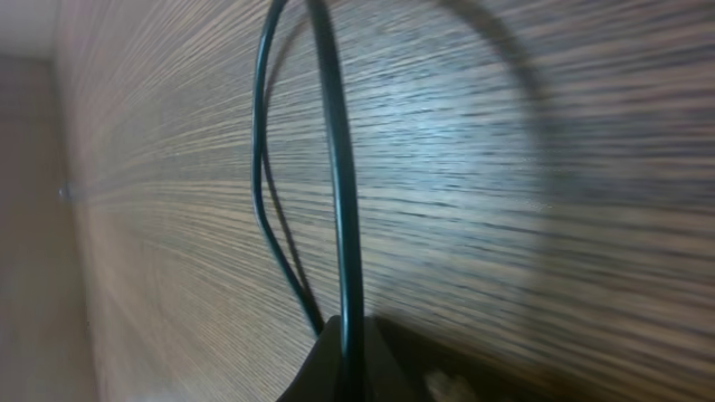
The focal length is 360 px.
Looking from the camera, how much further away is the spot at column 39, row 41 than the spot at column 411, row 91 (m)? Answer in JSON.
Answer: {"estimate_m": 0.545}
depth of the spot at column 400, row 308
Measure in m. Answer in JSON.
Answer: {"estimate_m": 0.089}
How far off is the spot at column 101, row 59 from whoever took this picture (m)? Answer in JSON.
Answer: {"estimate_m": 0.336}
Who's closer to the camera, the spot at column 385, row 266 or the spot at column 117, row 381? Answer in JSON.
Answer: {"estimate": "spot at column 385, row 266"}
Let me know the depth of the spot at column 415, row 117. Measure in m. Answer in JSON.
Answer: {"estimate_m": 0.079}
